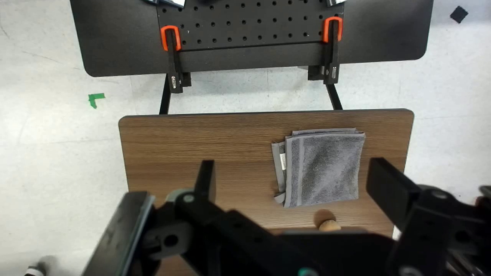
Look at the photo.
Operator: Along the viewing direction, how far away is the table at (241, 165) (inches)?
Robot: The depth is 24.8 in.
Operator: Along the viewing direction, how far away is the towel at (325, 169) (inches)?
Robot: The depth is 23.6 in.
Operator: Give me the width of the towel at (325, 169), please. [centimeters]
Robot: I'd estimate 17.5 cm.
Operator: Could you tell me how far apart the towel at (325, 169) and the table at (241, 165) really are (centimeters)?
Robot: Estimated: 18.2 cm.
